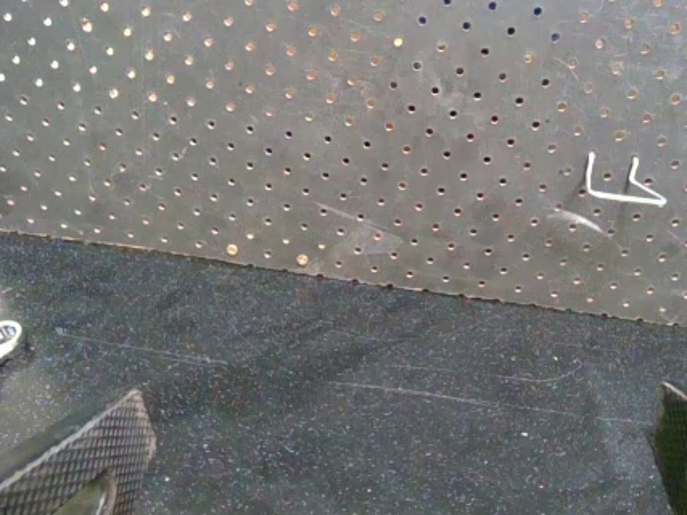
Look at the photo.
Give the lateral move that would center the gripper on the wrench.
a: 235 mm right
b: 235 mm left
b
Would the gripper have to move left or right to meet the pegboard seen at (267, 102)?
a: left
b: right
a
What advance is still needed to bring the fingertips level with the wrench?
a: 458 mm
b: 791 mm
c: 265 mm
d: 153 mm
d
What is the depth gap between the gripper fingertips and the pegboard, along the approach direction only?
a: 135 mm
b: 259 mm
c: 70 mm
b
